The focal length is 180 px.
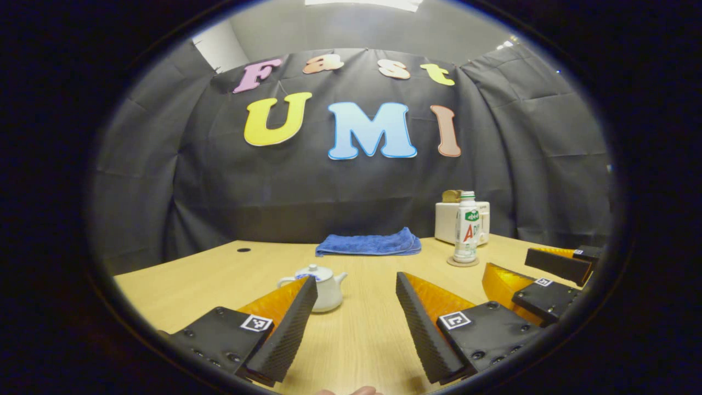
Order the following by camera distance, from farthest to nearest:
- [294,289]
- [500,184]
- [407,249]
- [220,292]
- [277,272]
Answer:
1. [500,184]
2. [407,249]
3. [277,272]
4. [220,292]
5. [294,289]

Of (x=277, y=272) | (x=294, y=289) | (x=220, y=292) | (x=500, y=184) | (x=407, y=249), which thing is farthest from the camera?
(x=500, y=184)

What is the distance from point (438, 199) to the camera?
0.723 meters

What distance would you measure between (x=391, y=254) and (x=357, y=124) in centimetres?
62.3

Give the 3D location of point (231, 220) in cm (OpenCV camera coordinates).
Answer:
(-60.2, 10.1, 72.0)

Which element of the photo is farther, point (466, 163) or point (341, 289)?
point (466, 163)

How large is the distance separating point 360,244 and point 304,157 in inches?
18.41

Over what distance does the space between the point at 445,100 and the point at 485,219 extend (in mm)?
763

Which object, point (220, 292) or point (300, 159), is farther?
point (300, 159)

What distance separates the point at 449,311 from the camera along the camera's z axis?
72 millimetres

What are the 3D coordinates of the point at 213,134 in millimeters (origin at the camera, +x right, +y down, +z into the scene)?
(-816, -455, 710)

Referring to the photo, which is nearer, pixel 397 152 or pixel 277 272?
pixel 277 272

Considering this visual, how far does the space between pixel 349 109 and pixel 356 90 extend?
160mm

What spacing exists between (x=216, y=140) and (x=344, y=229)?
0.901 m

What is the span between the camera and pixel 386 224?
2.377ft

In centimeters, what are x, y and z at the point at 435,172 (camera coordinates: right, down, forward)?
(37.8, -15.7, 72.2)

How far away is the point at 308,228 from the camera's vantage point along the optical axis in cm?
72.5

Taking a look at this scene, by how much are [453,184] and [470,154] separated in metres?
0.233

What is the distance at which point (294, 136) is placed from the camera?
715mm

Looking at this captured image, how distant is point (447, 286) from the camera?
285 mm

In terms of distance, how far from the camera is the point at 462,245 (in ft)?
1.287

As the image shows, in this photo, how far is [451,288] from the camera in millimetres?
273

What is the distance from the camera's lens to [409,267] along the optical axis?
421mm
